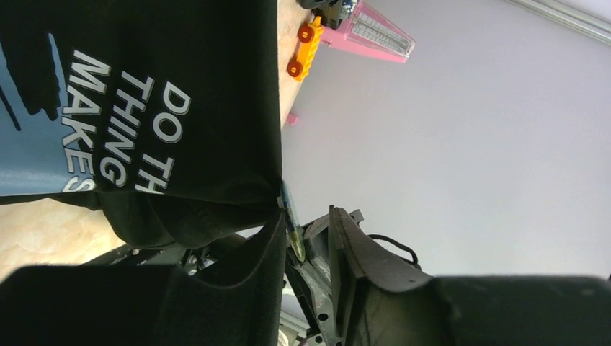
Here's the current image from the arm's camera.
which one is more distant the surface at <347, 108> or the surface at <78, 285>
The surface at <347, 108>.
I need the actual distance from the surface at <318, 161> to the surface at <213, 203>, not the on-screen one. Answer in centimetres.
69.3 centimetres.
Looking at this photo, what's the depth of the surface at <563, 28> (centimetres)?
75.7 centimetres.
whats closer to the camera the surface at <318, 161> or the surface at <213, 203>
The surface at <213, 203>.
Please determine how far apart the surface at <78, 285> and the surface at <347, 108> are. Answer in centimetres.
82.7 centimetres.
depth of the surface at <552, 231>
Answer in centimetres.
80.8 centimetres.
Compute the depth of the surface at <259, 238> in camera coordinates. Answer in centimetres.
10.2 centimetres.
